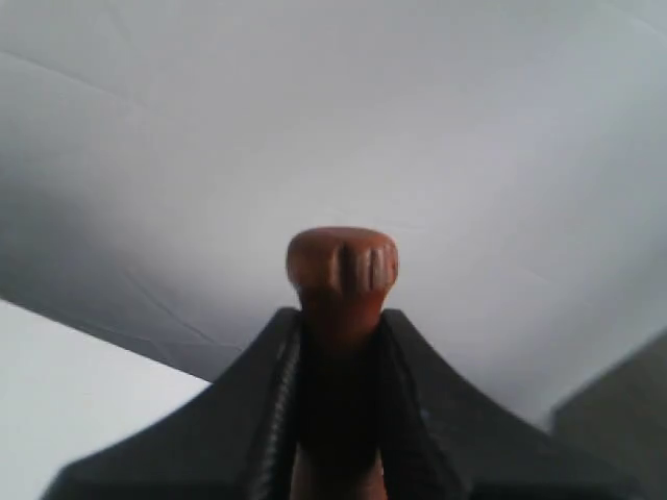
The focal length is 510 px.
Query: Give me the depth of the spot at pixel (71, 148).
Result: 44.4 cm
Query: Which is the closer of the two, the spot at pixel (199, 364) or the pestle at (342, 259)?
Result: the pestle at (342, 259)
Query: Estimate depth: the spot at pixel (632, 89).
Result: 38.8 cm
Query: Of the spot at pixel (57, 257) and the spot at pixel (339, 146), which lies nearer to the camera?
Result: the spot at pixel (339, 146)
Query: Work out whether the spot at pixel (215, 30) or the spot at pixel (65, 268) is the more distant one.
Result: the spot at pixel (65, 268)
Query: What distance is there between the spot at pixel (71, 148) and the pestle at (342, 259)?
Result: 41.6 cm
